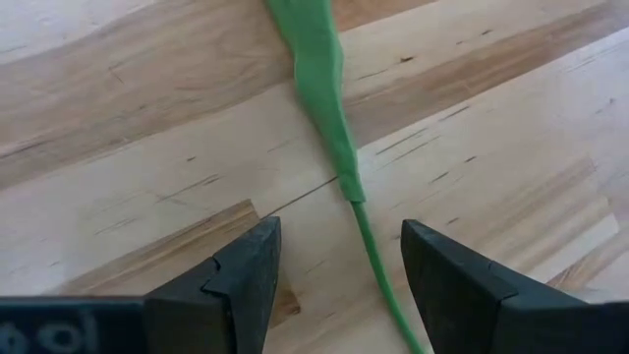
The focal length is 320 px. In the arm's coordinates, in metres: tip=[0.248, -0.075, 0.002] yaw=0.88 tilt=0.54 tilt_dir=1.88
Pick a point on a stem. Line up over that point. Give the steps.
Stem: pixel (339, 167)
Spot straight below the gripper: (336, 233)
Error right in the image: about -0.001 m
Error up in the image: about 0.024 m
Image right, in the arm's axes = (cos(yaw), sin(yaw)) = (cos(0.88), sin(0.88)) = (0.637, 0.771)
Image up, in the arm's axes = (-sin(yaw), cos(yaw)) = (-0.771, 0.637)
Move = error right * image right + error up * image up = -0.001 * (0.637, 0.771) + 0.024 * (-0.771, 0.637) = (-0.019, 0.015) m
New position = tip + move = (0.248, -0.075) + (-0.019, 0.015) = (0.229, -0.060) m
Length of the move = sqrt((-0.019)^2 + 0.015^2) = 0.024 m
Lined up to begin with (within 0.02 m)? 0.024 >= 0.02, so no
